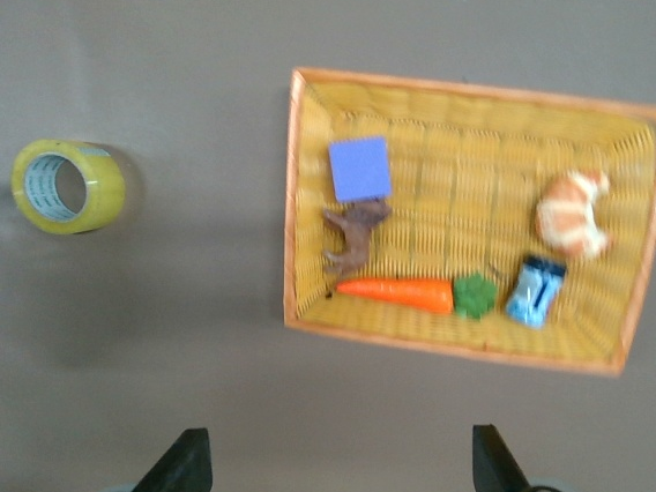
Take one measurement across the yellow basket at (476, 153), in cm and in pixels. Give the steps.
Real size ≈ 29.0 cm
Opposite edges: (455, 354), (486, 87)
Size in the image = √((486 - 455)² + (354 - 87)²) = 269 px
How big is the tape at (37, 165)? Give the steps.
Real size ≈ 10.8 cm
Opposite edges: (68, 141), (68, 233)
Size in the image = 233 - 141 = 92 px
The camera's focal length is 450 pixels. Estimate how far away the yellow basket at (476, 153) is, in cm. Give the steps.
Depth = focal length · real size / size in the image = 450 · 29.0 / 269 = 48.5 cm
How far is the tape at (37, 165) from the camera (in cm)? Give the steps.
Depth = focal length · real size / size in the image = 450 · 10.8 / 92 = 52.8 cm
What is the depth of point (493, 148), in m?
0.517
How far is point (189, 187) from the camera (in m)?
0.552
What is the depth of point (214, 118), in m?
0.532
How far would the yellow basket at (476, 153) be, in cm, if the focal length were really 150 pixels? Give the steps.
Depth = focal length · real size / size in the image = 150 · 29.0 / 269 = 16.2 cm
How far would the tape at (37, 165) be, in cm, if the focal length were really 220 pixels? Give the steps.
Depth = focal length · real size / size in the image = 220 · 10.8 / 92 = 25.8 cm
